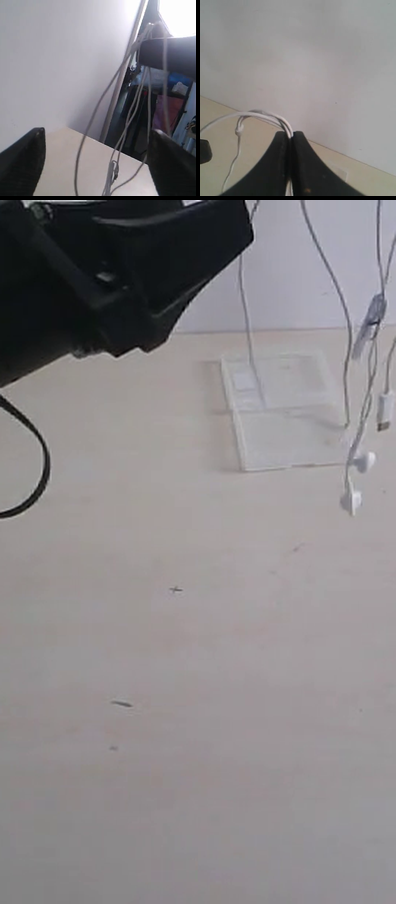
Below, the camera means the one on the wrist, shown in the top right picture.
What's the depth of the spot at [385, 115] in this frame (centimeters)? That's 50.4 cm.
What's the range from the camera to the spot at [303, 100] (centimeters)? About 59.1 cm.
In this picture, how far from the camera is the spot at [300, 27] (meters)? 0.482 m.
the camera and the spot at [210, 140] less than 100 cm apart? Yes
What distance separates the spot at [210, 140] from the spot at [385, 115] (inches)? Roughly 20.0 in in a straight line.
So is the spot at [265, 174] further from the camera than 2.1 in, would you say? Yes
